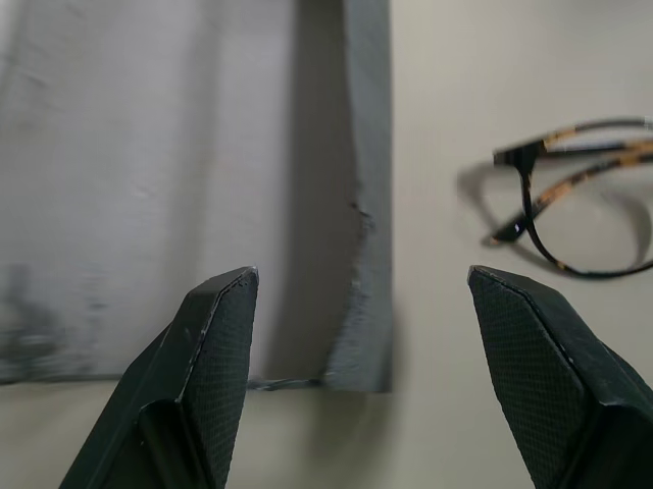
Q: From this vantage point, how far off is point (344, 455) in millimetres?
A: 125
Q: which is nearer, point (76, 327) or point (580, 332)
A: point (580, 332)
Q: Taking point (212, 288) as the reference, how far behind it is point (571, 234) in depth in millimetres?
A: 58
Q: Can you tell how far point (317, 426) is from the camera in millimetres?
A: 126
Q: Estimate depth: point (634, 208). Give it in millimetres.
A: 140
